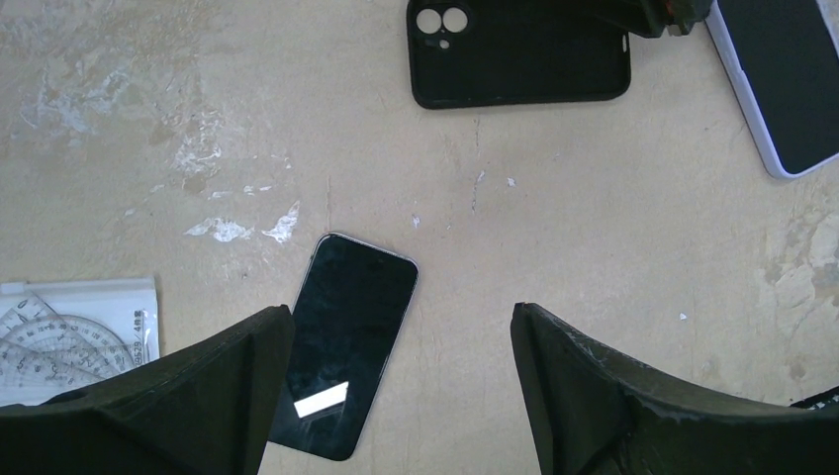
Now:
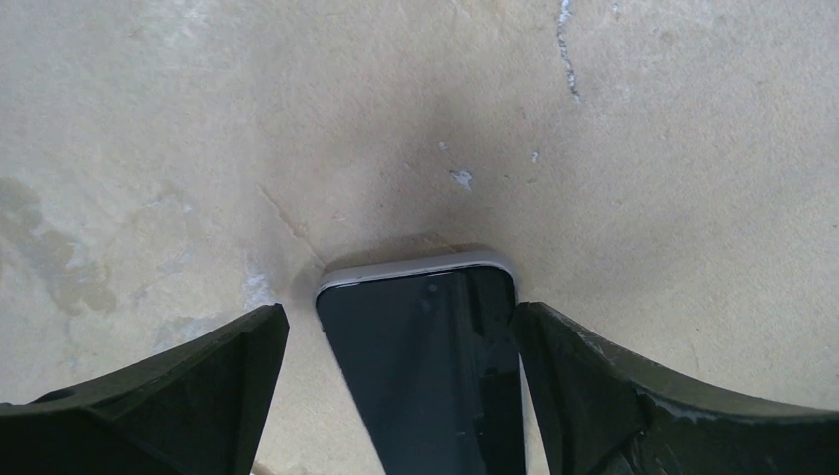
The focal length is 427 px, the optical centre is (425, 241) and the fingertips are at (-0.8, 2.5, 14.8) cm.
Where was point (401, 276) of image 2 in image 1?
[369, 246]
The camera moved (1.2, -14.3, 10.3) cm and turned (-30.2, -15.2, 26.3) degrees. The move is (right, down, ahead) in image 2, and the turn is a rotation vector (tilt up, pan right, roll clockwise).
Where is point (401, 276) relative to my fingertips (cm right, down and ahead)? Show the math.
In image 1: (369, 246)
Lens distortion: small
Without the rotation = (369, 246) rotated by (30.2, 15.2, -26.3) degrees = (434, 8)
Parallax in y = 8 − 276 = -268 px
Pixels from centre = 8 − 241 = -233 px
Depth = (focal length × move down − pixels from centre × move ahead) / parallax = (427 × (-14.3) − (-233) × 10.3) / (-268) = (-6106.1 − (-2399.9)) / (-268) = -3706.2 / (-268) = 13.8 cm
Right of the camera = (x − centre x) × depth / focal length = (401 − 425) × 13.8 / 427 = -0.8 cm
Down from the camera = (y − centre y) × depth / focal length = (276 − 241) × 13.8 / 427 = 1.1 cm
From the fingertips = (right, down, depth) − fingertips = (-0.8, 1.1, 13.8) − (-0.8, 2.5, 14.8) = (0.0, -1.4, -1.0) cm
Between the fingers? maybe
